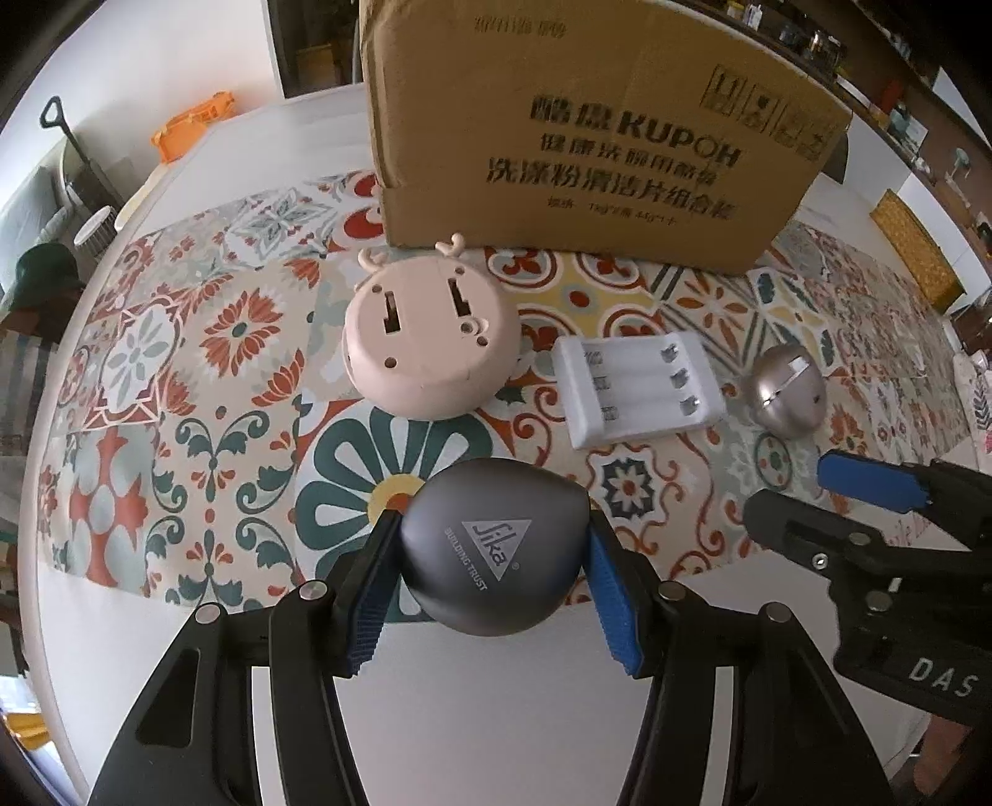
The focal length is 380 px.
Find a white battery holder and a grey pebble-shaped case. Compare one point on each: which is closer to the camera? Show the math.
White battery holder: pixel (638, 387), depth ≈ 16.0 cm
Grey pebble-shaped case: pixel (496, 551), depth ≈ 9.7 cm
Comparison: 9.7 < 16.0
Answer: grey pebble-shaped case
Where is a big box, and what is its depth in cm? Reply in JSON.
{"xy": [595, 129], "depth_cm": 12.1}
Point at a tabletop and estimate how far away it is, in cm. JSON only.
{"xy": [496, 719], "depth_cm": 11.1}
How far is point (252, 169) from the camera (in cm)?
24.1
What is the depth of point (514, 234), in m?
0.185
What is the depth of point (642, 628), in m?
0.066
